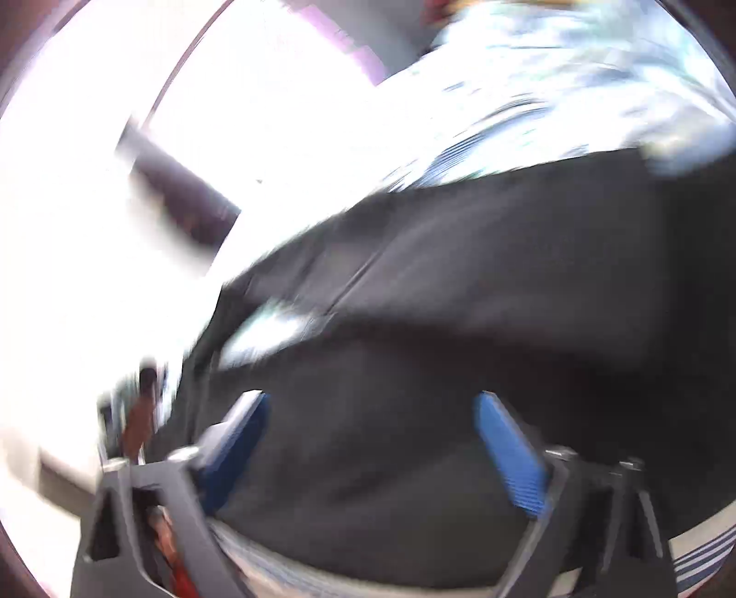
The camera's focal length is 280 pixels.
From the viewpoint, pixel (166,307) is farther than the pants @ (460,322) by approximately 1.8 m.
The photo places pixel (163,209) at a depth of 2.0 m.
The range from the camera to pixel (546,246) is 0.1 m.
The depth of pixel (553,251) is 0.1 m.
Pixel (166,307) lies at a distance from the pants @ (460,322) of about 2.6 m.
From the viewpoint of this photo, pixel (346,96) is 1.9 m away.
Looking through the camera, pixel (294,108) is about 2.1 m away.
